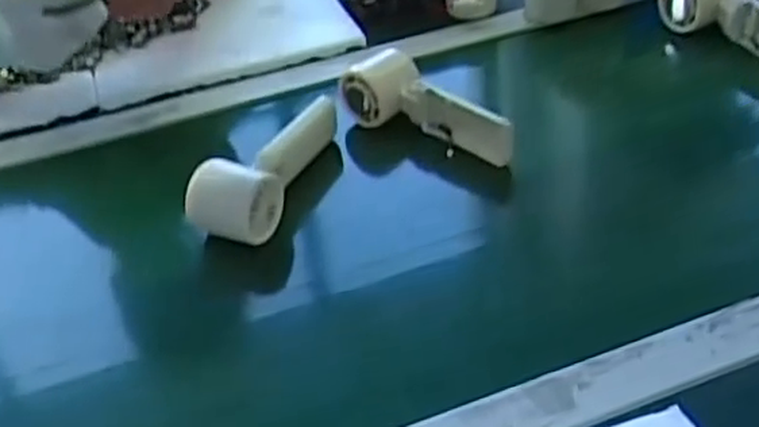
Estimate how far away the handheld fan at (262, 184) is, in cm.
65.4
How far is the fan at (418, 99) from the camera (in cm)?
69.3
